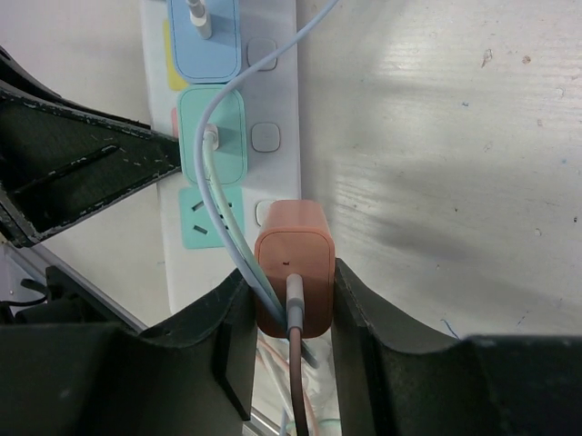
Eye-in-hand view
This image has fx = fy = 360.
**how far forward must the claw go to be level with the teal plug at column 211, row 132
(Unit: centimetres)**
4.1 cm

**how far forward must the claw go to be level with the green outlet at column 202, row 219
(Unit: centimetres)**
4.5 cm

**how far forward must the claw go to be level with the blue plug at column 205, row 41
(Unit: centimetres)**
6.3 cm

**Fingertips to the orange plug at column 296, row 259: how far? (Unit: centimetres)**
3.3 cm

**Determine the left-right offset of the green outlet at column 202, row 219 from the fingertips. (Unit: centimetres)**
left 5.1 cm

